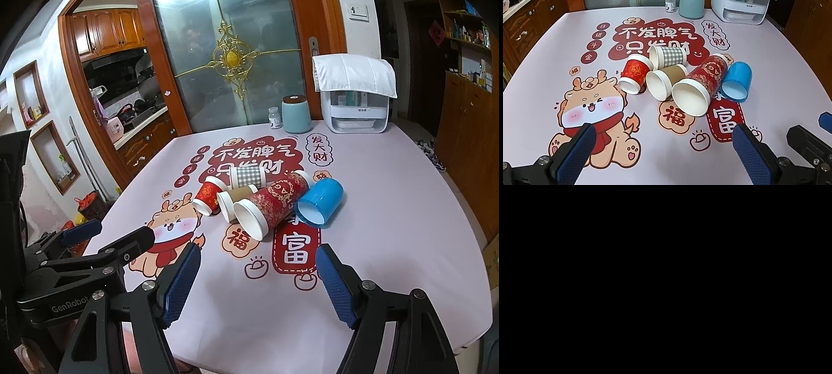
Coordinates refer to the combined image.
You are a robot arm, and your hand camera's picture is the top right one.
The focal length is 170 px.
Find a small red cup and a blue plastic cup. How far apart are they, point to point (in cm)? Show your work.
Small red cup: at (634, 74), depth ~ 38.0 cm
Blue plastic cup: at (736, 82), depth ~ 36.9 cm
Gap in the image plane ~ 23.7 cm
Depth gap = 38.0 - 36.9 = 1.1 cm
Straight-line distance = sqrt(gap in the image plane**2 + depth gap**2) = sqrt(23.7**2 + 1.1**2) = 23.7 cm
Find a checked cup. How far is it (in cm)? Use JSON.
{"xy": [668, 59], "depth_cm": 43.0}
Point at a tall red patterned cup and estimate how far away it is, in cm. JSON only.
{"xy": [701, 88], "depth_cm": 31.8}
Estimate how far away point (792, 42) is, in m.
1.760
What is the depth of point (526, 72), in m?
0.448
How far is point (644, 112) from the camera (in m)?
0.375
